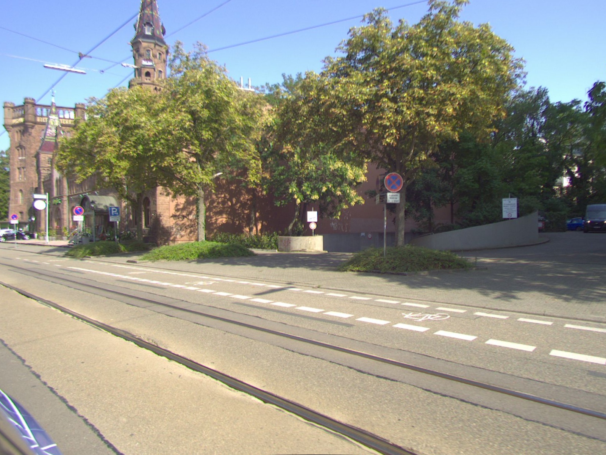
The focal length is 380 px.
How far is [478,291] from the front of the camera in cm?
860

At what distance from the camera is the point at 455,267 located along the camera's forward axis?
11.9 metres

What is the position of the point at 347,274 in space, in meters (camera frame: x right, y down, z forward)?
(1.43, 1.46, 12.12)

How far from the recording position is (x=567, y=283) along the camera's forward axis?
9.25 m

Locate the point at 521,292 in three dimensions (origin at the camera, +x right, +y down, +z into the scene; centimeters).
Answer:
(492, 142, 834)

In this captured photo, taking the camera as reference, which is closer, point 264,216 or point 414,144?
point 414,144

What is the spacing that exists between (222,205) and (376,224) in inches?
599

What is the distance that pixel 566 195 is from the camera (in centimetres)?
5421

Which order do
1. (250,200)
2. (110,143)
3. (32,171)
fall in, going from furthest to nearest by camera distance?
(32,171) > (250,200) > (110,143)

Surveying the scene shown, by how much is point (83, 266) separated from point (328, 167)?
1357 centimetres

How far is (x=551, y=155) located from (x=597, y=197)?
479 inches

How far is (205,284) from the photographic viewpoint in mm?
11139

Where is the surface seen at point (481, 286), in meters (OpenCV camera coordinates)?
(4.44, 1.43, 9.20)

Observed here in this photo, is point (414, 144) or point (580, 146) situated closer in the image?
point (414, 144)

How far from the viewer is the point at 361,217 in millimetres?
37040

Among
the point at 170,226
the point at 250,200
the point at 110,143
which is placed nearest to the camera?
the point at 110,143

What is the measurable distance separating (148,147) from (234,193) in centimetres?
1448

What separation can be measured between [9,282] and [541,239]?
28730 millimetres

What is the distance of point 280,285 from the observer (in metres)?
11.0

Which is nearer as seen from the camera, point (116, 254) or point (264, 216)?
point (116, 254)

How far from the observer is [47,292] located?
9.66m

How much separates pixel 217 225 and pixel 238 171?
20.4 feet

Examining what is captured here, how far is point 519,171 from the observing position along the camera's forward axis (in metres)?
35.5
